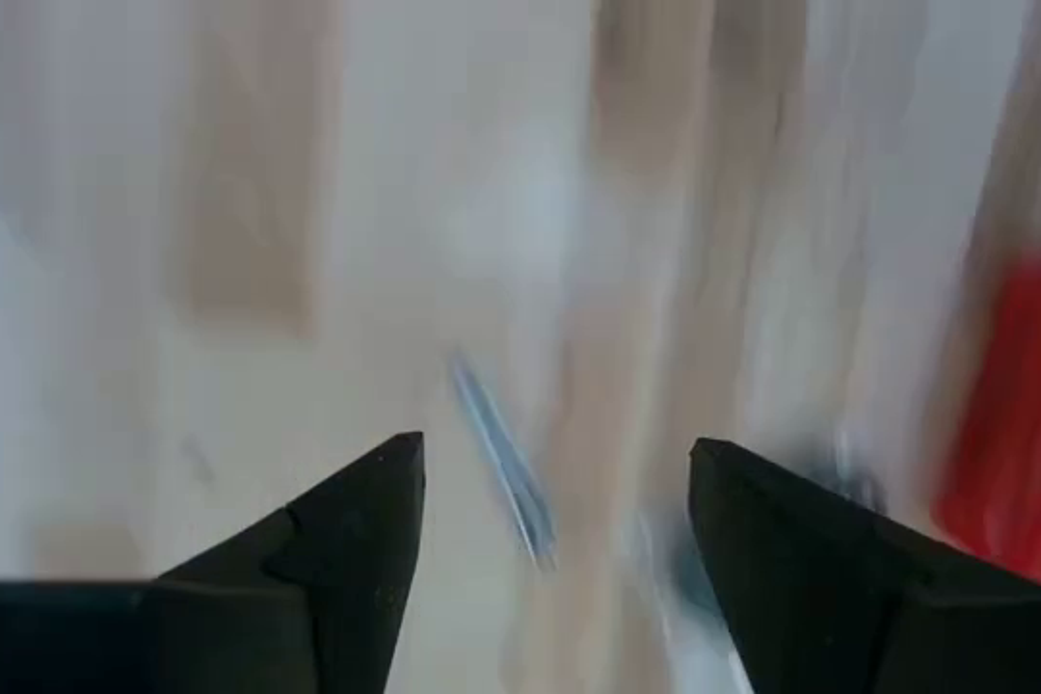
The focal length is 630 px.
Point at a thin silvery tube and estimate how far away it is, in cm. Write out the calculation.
Location: (502, 459)
Edges: (460, 353), (552, 564)
Span in pixels = sqrt((552 - 460)^2 + (564 - 353)^2) = 230 px
True span: about 9.6 cm
Depth = focal length * true span / span in pixels = 630 * 9.6 / 230 = 26.3 cm
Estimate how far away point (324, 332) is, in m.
0.230
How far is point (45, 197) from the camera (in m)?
0.209
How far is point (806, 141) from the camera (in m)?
0.251
